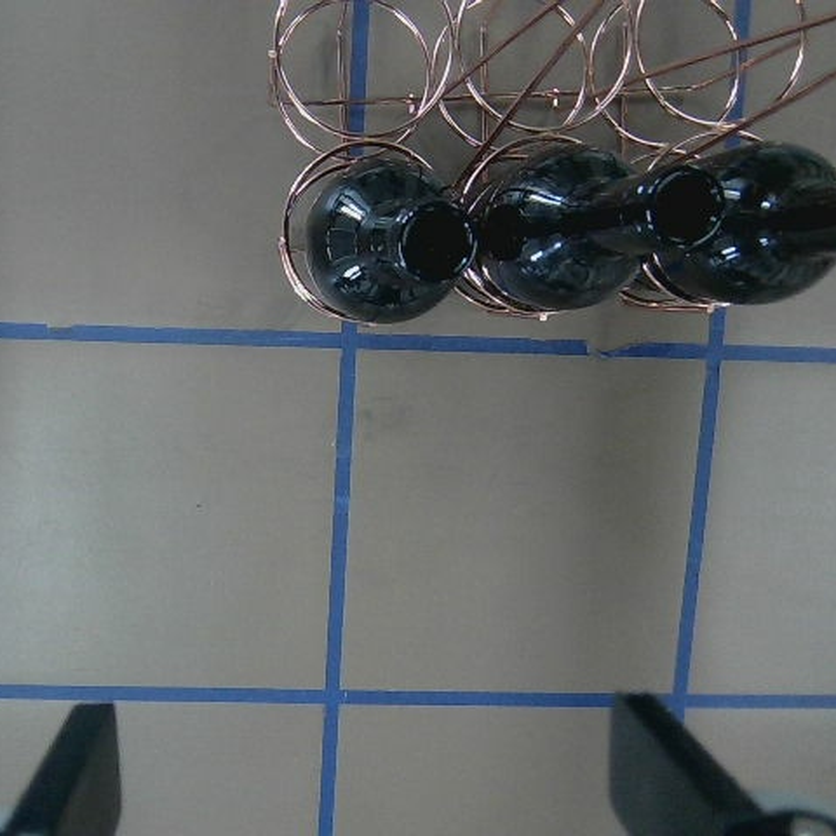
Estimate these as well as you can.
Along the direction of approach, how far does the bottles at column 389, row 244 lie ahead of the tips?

116 mm.

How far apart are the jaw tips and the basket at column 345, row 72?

425 mm.

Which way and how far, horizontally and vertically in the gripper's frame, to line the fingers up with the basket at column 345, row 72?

Right by 16 mm; up by 237 mm.

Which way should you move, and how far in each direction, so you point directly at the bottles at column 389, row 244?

Right by 18 mm; up by 106 mm.

